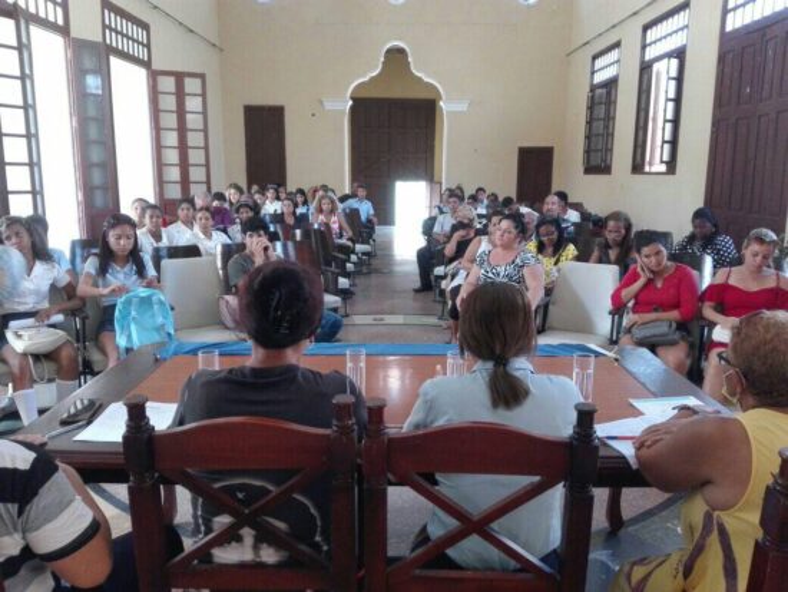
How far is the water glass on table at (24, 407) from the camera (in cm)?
227.3
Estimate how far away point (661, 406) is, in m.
1.879
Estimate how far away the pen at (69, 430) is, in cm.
169.5
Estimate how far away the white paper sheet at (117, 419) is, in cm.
173.9
